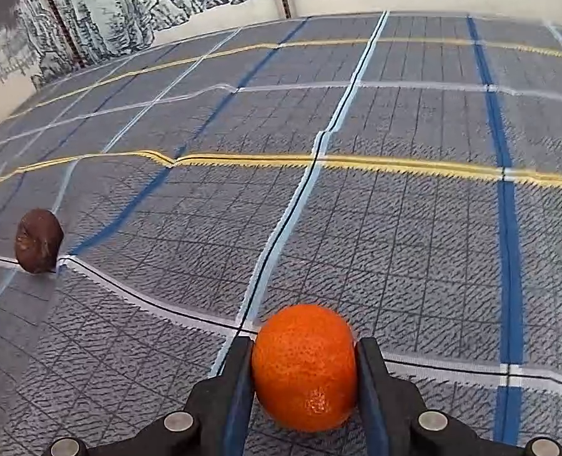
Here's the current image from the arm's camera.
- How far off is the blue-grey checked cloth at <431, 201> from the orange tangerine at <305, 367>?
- 4.5 inches
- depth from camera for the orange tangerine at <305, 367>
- 3.8 inches
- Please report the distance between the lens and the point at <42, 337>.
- 5.6 inches
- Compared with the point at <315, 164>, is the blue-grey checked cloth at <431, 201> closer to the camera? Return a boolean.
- true
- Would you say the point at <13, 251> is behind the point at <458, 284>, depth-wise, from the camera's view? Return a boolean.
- true
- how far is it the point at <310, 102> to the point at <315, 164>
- 3.2 inches
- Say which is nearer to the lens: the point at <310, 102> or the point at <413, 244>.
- the point at <413, 244>
